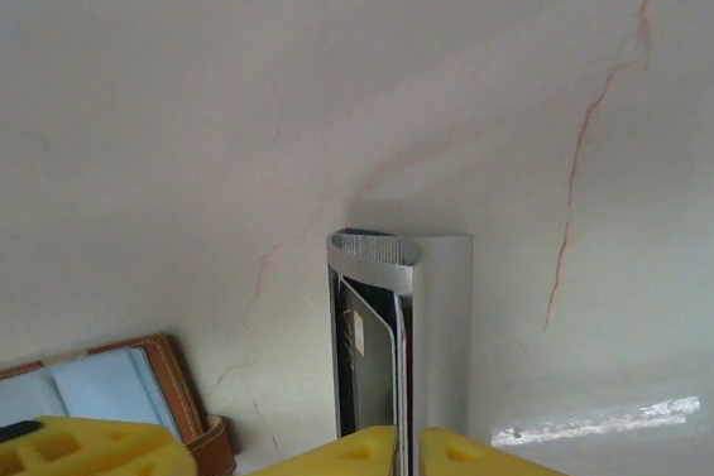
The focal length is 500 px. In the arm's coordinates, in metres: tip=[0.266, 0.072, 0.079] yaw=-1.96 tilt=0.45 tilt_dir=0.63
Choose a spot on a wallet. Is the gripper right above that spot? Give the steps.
Wallet: at (149, 392)
Where the gripper would land: (492, 333)
Offset right in the image ≈ -0.146 m
Offset up in the image ≈ -0.046 m
Image right, in the arm's axes = (cos(yaw), sin(yaw)) = (cos(-1.96), sin(-1.96)) = (-0.379, -0.925)
Image up, in the arm's axes = (-sin(yaw), cos(yaw)) = (0.925, -0.379)
Move = offset right × image right + offset up × image up = -0.146 × (-0.379, -0.925) + (-0.046) × (0.925, -0.379) = (0.013, 0.152) m
Goal = tip + move = (0.266, 0.072) + (0.013, 0.152) = (0.279, 0.224) m
Length of the move = √(0.013² + 0.152²) = 0.153 m
Lined up (within 0.02 m)? 0.153 ≥ 0.02, so no
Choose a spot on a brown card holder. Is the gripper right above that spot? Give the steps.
Brown card holder: at (211, 458)
Where the gripper would land: (492, 333)
Offset right in the image ≈ -0.106 m
Offset up in the image ≈ -0.063 m
Image right, in the arm's axes = (cos(yaw), sin(yaw)) = (cos(-1.96), sin(-1.96)) = (-0.379, -0.925)
Image up, in the arm's axes = (-sin(yaw), cos(yaw)) = (0.925, -0.379)
Move = offset right × image right + offset up × image up = -0.106 × (-0.379, -0.925) + (-0.063) × (0.925, -0.379) = (-0.018, 0.122) m
Goal = tip + move = (0.266, 0.072) + (-0.018, 0.122) = (0.248, 0.194) m
Length of the move = √((-0.018)² + 0.122²) = 0.123 m
Lined up (within 0.02 m)? 0.123 ≥ 0.02, so no
